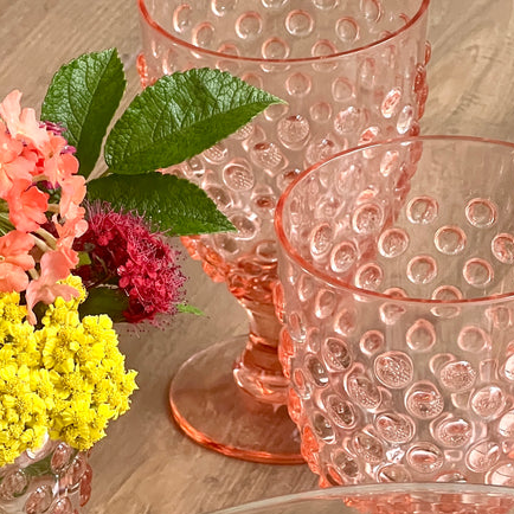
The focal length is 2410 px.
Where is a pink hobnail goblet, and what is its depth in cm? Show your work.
Location: (441, 312)
Edge pixels: (423, 481), (458, 136)
Apparent size = sqrt((458 - 423)^2 + (481 - 136)^2) = 347 px
Physical size: about 10.3 cm
Depth = focal length * physical size / apparent size = 2410 * 10.3 / 347 = 71.5 cm
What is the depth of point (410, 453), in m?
0.72
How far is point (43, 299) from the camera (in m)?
0.66
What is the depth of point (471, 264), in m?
0.77
